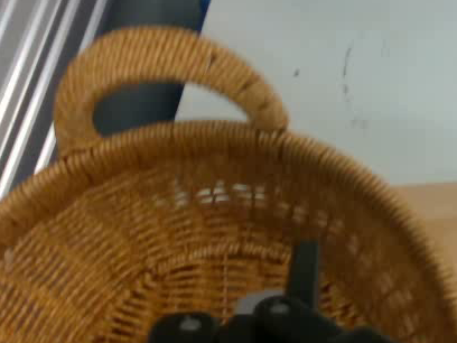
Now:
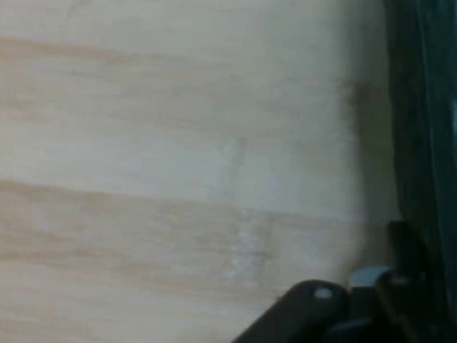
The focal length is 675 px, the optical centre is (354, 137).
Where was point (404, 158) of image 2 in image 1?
out of view
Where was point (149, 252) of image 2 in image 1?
out of view
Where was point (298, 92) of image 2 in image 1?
out of view
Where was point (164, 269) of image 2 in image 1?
out of view
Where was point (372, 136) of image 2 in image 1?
out of view
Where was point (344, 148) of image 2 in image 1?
out of view
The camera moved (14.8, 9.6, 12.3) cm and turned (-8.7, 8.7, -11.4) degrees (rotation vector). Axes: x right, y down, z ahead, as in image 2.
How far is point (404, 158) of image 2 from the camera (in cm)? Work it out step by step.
Same point in image 1: out of view, so can't triangulate
Depth by eye: about 16.8 cm
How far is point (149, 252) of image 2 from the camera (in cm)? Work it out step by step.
Same point in image 1: out of view, so can't triangulate
Depth by eye: about 20.7 cm
